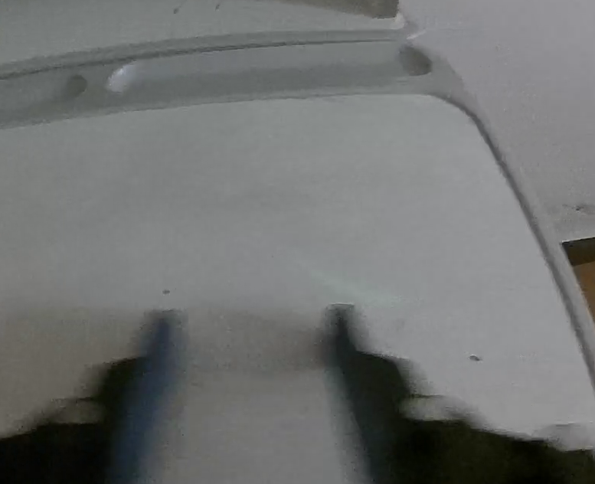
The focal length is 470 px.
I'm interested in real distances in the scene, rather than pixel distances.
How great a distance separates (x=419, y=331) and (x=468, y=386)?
0.02 metres

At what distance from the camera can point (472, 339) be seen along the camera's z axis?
0.14 metres

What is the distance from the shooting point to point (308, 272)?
0.511 feet

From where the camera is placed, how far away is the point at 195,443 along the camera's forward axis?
0.402 feet

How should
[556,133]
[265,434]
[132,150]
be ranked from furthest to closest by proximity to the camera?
1. [556,133]
2. [132,150]
3. [265,434]

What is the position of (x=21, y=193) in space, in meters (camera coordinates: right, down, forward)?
(-0.112, -0.019, 0.168)

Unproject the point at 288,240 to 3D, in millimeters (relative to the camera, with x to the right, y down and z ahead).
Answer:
(-3, 0, 162)

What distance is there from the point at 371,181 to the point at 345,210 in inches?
0.72

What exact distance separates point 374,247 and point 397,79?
100mm

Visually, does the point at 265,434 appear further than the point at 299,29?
No

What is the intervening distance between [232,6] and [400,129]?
0.445ft

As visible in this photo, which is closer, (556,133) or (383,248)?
(383,248)

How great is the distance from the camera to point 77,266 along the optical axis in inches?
5.94

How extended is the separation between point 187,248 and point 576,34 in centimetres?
60.6

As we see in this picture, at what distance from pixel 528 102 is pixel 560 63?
0.08 metres

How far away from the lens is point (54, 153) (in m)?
0.18

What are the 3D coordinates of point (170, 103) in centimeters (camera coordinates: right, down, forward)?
(-5.7, -6.3, 20.1)

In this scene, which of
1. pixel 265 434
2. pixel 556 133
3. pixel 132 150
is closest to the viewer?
pixel 265 434

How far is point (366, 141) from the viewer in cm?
19.2

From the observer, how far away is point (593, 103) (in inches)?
24.18

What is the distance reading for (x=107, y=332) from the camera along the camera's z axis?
0.14 m

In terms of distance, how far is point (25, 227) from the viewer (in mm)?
158

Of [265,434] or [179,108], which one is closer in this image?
[265,434]
